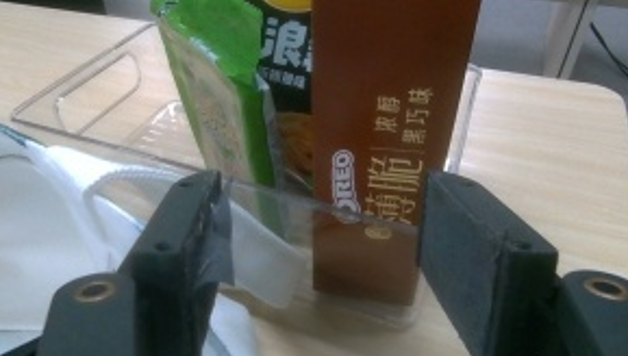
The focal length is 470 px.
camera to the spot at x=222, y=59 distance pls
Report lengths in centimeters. Roughly 19.2 cm
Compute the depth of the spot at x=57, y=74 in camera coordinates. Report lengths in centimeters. Roughly 47.1 cm
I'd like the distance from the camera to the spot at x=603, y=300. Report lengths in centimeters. Roughly 6.6 cm
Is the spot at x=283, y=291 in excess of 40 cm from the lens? No
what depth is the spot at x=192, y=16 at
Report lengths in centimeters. Roughly 21.6 cm
